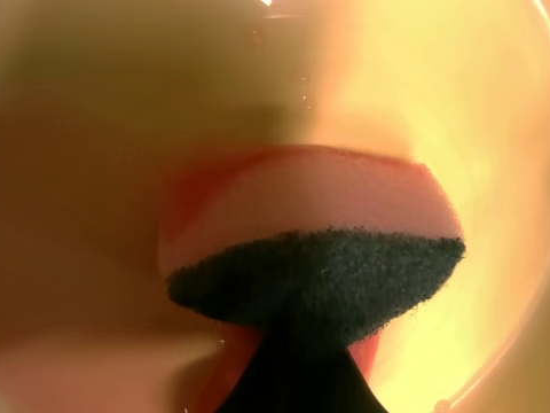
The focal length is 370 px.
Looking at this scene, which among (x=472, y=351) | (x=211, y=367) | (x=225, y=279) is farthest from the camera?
(x=472, y=351)

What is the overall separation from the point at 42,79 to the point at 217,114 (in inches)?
1.19

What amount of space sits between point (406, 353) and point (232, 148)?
8.1 cm

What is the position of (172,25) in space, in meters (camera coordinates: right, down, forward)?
(-0.018, -0.032, 0.068)

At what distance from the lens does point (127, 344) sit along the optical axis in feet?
0.29

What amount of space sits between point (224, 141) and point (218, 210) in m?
0.01

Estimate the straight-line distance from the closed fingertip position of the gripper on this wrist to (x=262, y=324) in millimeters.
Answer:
28

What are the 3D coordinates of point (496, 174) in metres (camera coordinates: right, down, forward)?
(0.059, -0.008, 0.094)

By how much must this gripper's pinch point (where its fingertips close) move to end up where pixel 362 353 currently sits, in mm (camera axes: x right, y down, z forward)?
(19, 8, 9)

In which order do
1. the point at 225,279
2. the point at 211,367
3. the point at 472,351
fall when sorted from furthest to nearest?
the point at 472,351 > the point at 211,367 > the point at 225,279

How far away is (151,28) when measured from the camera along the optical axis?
67 mm

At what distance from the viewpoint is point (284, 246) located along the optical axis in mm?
67

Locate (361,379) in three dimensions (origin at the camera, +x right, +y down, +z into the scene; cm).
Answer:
(1.5, 3.0, 6.4)

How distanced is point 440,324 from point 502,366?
3.8 centimetres

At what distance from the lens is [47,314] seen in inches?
3.25

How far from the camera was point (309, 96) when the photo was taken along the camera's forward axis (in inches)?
3.01

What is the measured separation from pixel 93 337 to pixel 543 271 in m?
0.13

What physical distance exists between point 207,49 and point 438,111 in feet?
0.17

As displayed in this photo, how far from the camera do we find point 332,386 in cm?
6.2

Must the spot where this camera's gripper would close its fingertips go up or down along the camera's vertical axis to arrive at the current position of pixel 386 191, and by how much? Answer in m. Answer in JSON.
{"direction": "up", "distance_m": 0.037}

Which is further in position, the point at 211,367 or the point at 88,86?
the point at 211,367

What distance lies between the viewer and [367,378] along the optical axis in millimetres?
110

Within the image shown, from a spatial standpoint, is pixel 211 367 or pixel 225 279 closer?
pixel 225 279

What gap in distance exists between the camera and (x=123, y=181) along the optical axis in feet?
0.25

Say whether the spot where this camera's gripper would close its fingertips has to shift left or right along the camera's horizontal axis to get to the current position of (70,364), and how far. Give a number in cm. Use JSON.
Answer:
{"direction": "left", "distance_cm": 5.2}

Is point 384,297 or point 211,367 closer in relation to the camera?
point 384,297

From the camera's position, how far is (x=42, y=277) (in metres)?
0.08
